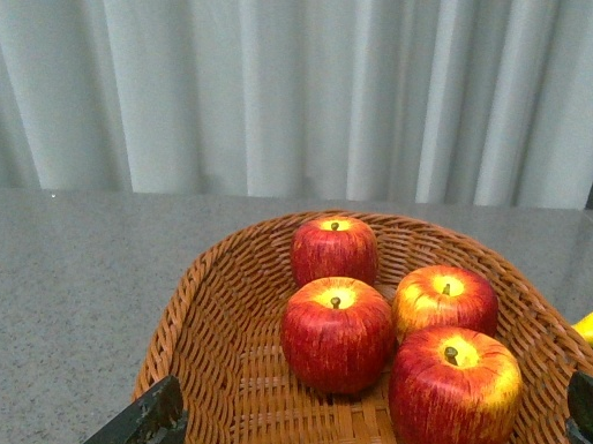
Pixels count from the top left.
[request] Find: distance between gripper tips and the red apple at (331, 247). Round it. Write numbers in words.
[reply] Twenty-four centimetres.
